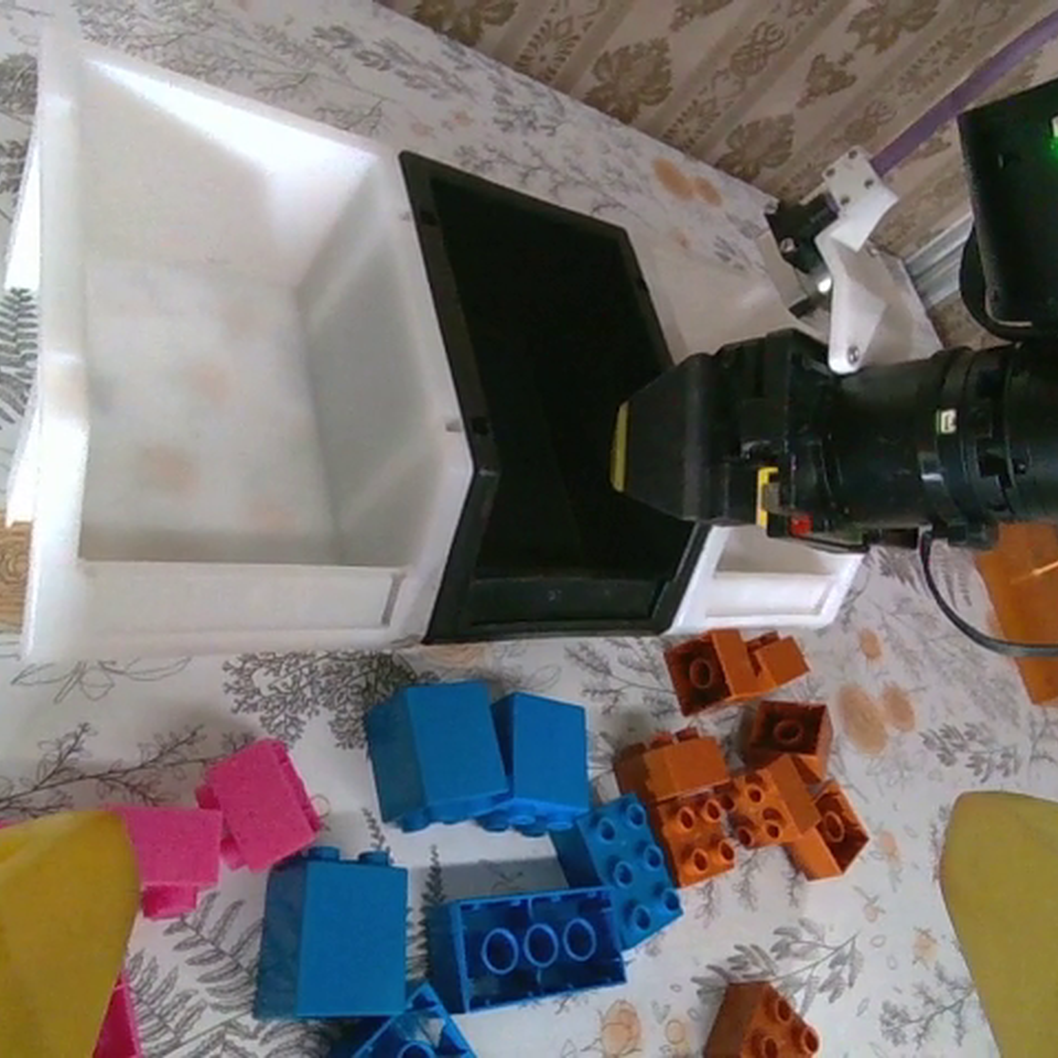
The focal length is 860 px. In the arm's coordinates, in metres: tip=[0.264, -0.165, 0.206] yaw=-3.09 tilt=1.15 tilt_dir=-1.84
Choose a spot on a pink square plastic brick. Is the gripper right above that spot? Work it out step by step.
Pink square plastic brick: at (256, 787)
Where the gripper would land: (121, 1003)
Gap right in the picture ≈ 0.016 m
Gap up in the picture ≈ 0.051 m
Picture right, in the arm's axes = (cos(yaw), sin(yaw)) = (cos(-3.09), sin(-3.09)) = (-0.999, -0.052)
Picture up, in the arm's axes = (-sin(yaw), cos(yaw)) = (0.052, -0.999)
Move = gap right × picture right + gap up × picture up = 0.016 × (-0.999, -0.052) + 0.051 × (0.052, -0.999) = (-0.013, -0.052) m
New position = tip + move = (0.264, -0.165) + (-0.013, -0.052) = (0.251, -0.217) m
Distance to move = √((-0.013)² + (-0.052)²) = 0.054 m
Lined up (within 0.02 m)? 0.054 ≥ 0.02, so no
